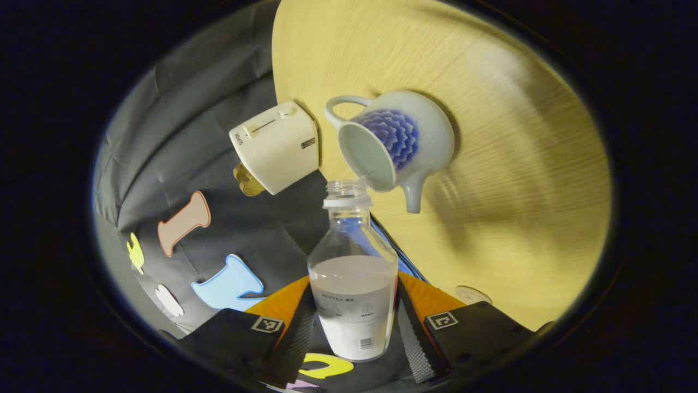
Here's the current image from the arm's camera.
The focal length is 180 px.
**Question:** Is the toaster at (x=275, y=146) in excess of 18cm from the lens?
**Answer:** yes

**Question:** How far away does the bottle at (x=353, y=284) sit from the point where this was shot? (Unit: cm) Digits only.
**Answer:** 9.3

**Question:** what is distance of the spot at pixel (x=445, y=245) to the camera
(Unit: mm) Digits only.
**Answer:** 237

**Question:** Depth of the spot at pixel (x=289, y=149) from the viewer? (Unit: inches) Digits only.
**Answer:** 12.0

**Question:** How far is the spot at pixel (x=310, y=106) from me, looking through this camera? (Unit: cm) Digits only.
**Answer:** 27.5

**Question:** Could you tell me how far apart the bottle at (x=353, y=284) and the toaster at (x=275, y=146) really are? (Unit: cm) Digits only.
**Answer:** 28.1

